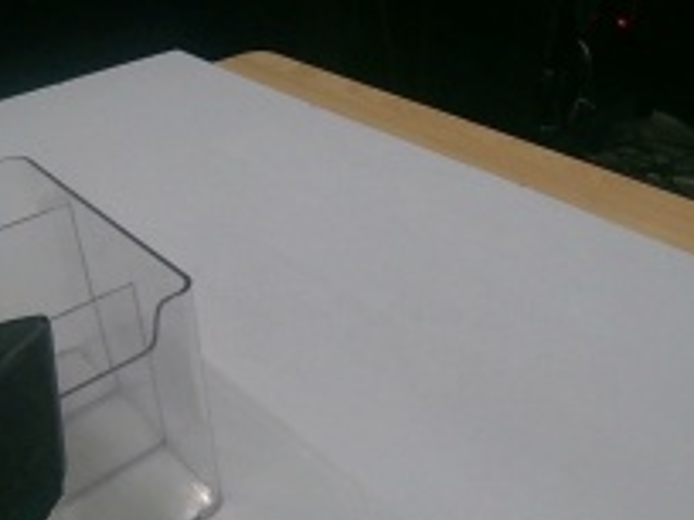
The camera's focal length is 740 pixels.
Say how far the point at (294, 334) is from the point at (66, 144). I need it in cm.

approximately 28.7 cm

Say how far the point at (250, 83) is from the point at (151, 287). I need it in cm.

approximately 44.6 cm

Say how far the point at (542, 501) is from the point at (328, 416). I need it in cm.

approximately 9.2 cm

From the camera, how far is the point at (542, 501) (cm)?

approximately 27.7 cm

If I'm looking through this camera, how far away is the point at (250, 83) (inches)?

approximately 25.8 in

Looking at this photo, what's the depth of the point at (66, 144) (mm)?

approximately 545 mm

